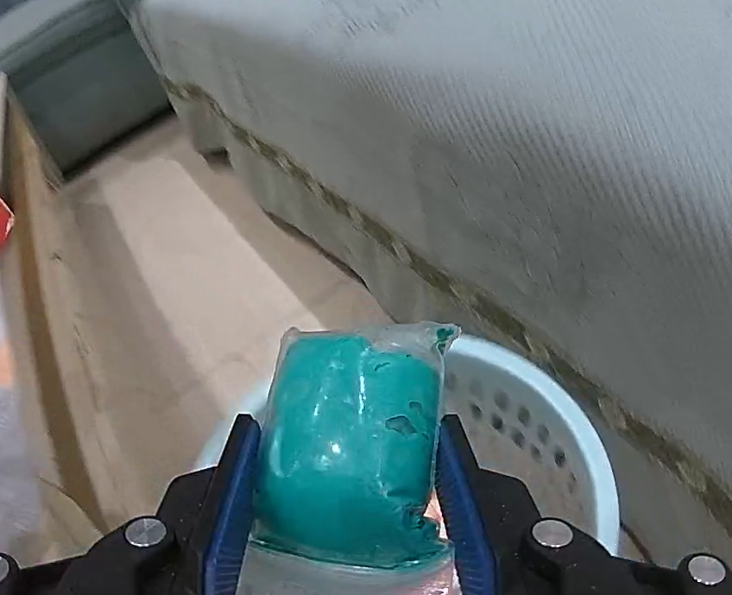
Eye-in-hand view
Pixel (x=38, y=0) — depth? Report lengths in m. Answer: ~1.383 m
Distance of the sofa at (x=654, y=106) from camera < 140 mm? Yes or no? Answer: no
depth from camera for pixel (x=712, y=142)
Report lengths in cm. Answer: ~21.6 cm
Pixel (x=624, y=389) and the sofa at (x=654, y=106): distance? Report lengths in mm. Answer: ~195 mm
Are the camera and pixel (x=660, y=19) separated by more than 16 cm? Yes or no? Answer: yes
